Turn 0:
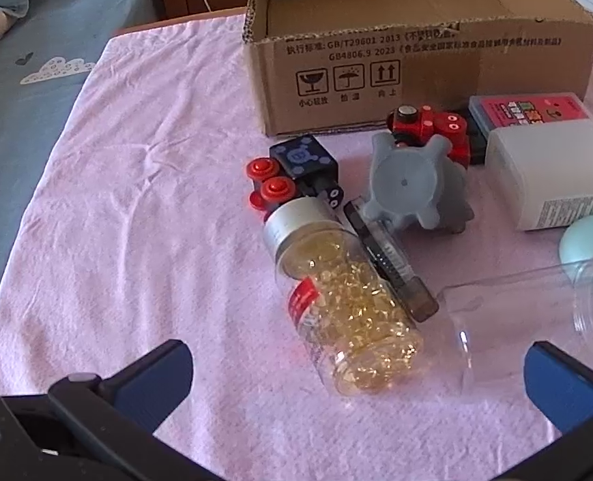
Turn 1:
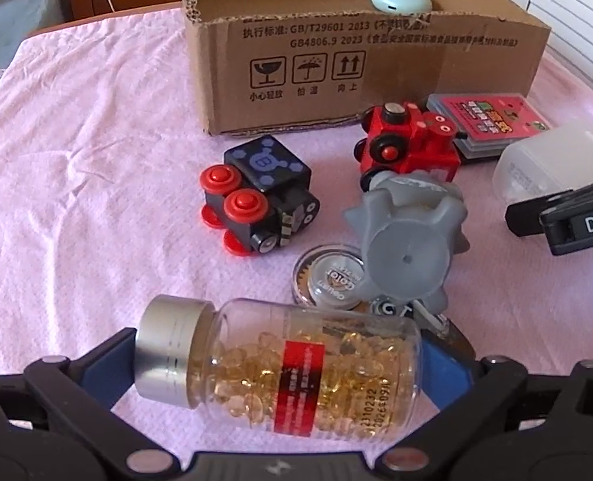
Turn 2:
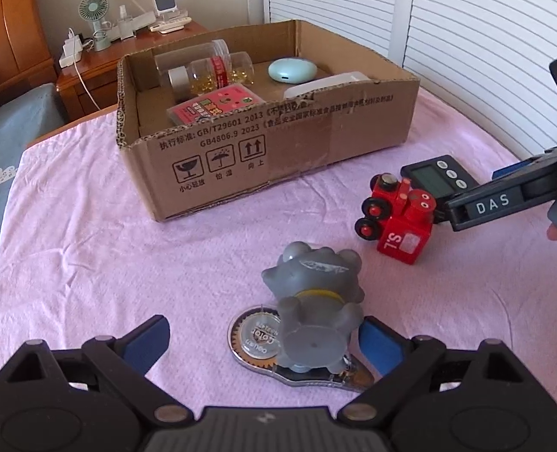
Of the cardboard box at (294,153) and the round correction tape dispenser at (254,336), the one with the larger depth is the cardboard box.
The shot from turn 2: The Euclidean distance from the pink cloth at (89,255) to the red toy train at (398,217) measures 0.230 m.
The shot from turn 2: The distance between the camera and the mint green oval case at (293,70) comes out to 0.348 m.
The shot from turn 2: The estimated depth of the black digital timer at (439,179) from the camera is 0.261 m.
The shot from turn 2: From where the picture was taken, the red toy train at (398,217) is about 0.190 m away.
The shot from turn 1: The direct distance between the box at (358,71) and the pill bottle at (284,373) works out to 0.191 m.
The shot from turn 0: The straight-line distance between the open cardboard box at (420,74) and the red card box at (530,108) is 0.082 m.
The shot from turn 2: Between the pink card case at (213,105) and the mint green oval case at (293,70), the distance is 0.115 m.
